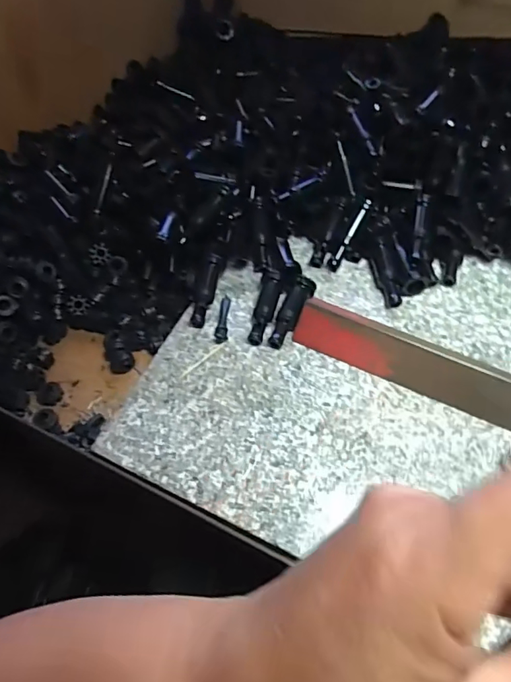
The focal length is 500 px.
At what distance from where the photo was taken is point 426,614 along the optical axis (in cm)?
10.5

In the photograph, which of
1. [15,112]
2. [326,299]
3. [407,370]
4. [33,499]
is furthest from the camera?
[33,499]

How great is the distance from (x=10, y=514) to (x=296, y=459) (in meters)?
1.04

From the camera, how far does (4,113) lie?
0.51 meters

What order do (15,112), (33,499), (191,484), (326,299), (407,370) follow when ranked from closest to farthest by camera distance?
(191,484) < (407,370) < (326,299) < (15,112) < (33,499)

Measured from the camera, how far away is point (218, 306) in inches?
17.70

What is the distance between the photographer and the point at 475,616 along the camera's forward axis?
0.343 feet

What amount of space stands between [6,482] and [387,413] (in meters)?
1.05

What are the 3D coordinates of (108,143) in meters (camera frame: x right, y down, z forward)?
(-0.162, -0.219, 0.556)

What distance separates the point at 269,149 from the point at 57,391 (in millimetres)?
298

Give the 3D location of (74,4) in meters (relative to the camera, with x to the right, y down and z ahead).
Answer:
(-0.196, -0.363, 0.545)

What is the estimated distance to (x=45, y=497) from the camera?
1204mm

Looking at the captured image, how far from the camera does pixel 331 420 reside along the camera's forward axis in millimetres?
389

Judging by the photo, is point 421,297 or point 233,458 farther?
point 421,297

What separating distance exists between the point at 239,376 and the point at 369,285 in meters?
0.15

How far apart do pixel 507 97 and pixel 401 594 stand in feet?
1.87

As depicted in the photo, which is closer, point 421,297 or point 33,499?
point 421,297

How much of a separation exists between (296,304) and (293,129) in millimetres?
190

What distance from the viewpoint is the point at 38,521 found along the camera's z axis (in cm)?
119.6

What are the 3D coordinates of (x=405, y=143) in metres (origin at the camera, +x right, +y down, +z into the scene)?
(0.145, -0.191, 0.487)

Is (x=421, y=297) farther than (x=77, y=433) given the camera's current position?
Yes

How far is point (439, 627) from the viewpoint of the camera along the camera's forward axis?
0.345 feet

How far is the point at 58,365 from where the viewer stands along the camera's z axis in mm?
453
